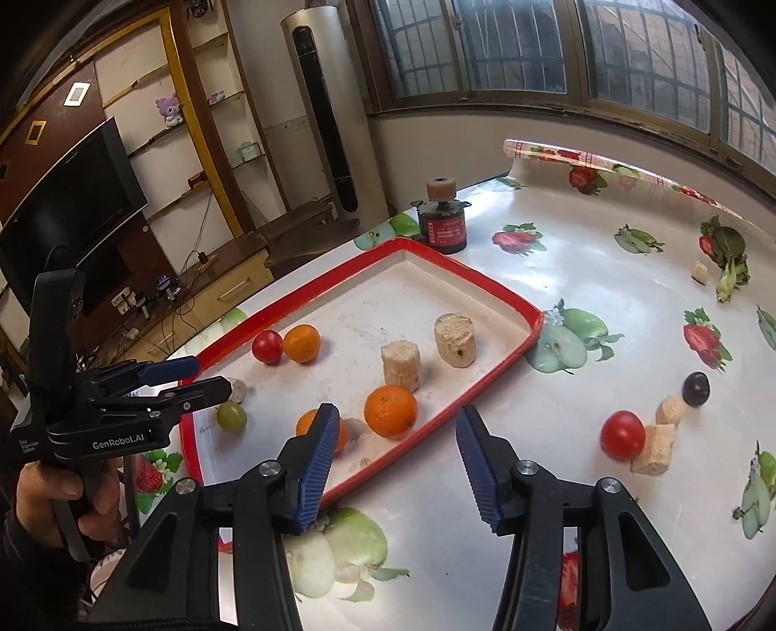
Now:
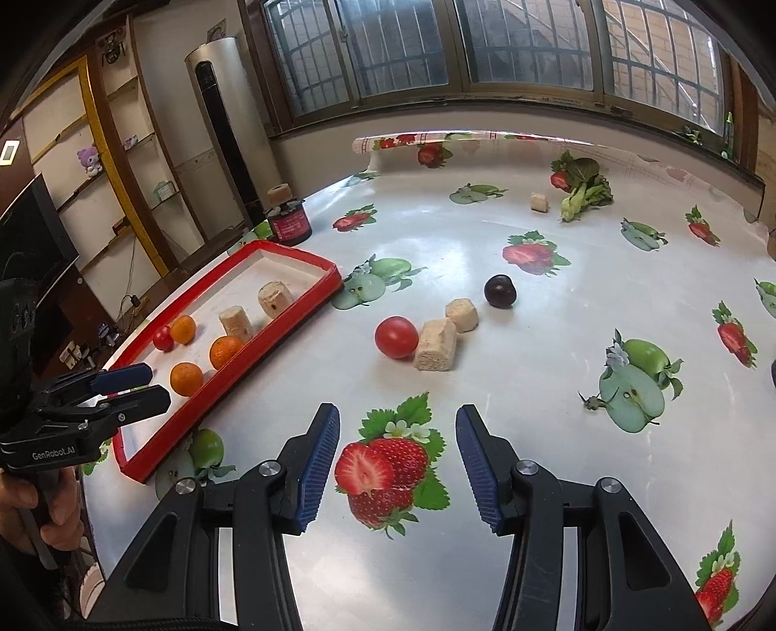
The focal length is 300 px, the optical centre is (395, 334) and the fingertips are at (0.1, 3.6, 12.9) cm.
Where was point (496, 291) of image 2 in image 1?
[694, 390]
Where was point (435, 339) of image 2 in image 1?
[667, 450]
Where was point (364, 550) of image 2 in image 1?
out of view
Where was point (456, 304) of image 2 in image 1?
[671, 403]
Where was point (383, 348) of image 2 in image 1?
[606, 444]
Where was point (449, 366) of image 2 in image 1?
[661, 473]
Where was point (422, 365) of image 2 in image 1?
[639, 469]
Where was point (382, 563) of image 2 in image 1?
out of view
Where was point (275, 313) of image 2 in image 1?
[460, 362]
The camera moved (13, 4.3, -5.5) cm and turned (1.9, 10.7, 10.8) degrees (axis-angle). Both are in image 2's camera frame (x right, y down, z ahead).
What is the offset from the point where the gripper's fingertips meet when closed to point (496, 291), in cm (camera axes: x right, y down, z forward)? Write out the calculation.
Same point in image 1: (694, 390)
Lens distortion: too large to triangulate
Estimated depth ≈ 23.4 cm
Right of the camera ≈ 8.3 cm
Down from the camera ≈ -3.5 cm
Offset = (right, down, depth) − fingertips = (8.3, -3.5, 23.4) − (0.1, 3.6, 12.9) = (8.2, -7.1, 10.5) cm
Between the fingers? no
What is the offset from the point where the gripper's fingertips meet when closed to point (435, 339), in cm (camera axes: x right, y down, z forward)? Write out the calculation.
Same point in image 1: (667, 450)
Lens distortion: too large to triangulate
Estimated depth ≈ 20.1 cm
Right of the camera = (x − centre x) × depth ÷ focal length = (435 − 395) × 20.1 ÷ 300 = 2.7 cm
Down from the camera = (y − centre y) × depth ÷ focal length = (339 − 334) × 20.1 ÷ 300 = 0.3 cm
Offset = (right, down, depth) − fingertips = (2.7, 0.3, 20.1) − (0.1, 3.6, 12.9) = (2.6, -3.3, 7.2) cm
Between the fingers? no
